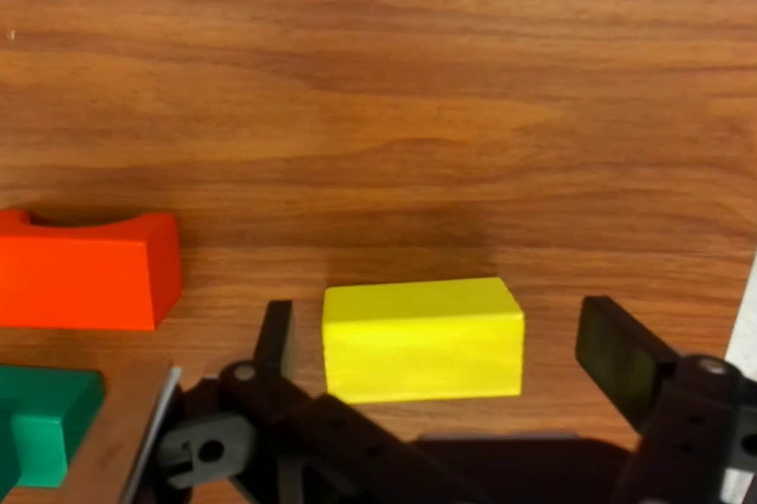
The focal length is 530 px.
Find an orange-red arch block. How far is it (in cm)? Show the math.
Pixel: (51, 283)
Endpoints: (58, 328), (61, 227)
Size in pixels = sqrt((61 - 58)**2 + (328 - 227)**2) = 101 px
Actual size ~ 3.1 cm
Depth = focal length * actual size / size in pixels = 530 * 3.1 / 101 = 16.3 cm
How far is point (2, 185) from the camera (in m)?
0.174
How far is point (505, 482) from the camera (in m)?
0.085
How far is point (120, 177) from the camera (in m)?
0.173
